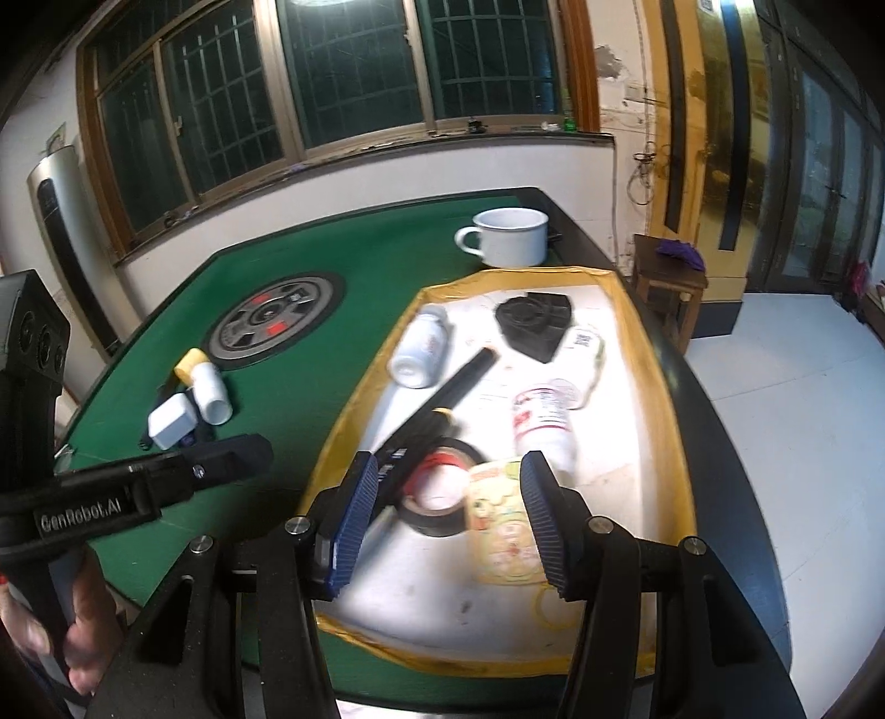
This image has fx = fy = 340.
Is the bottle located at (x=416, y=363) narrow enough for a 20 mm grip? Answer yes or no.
no
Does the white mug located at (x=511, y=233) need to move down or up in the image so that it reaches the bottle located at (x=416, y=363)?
down
